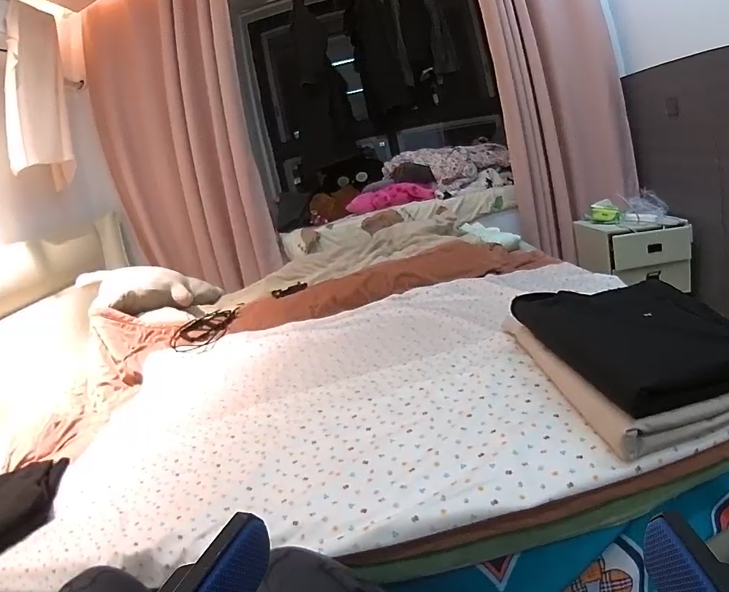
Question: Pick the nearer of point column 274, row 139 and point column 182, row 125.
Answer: Point column 182, row 125.

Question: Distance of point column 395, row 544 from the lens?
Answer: 0.43m.

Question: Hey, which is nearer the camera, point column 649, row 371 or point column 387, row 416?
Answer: Point column 649, row 371.

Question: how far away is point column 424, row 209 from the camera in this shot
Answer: 2.18m.

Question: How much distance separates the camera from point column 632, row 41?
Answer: 1.72m.

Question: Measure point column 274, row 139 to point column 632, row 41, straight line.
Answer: 2.34m.

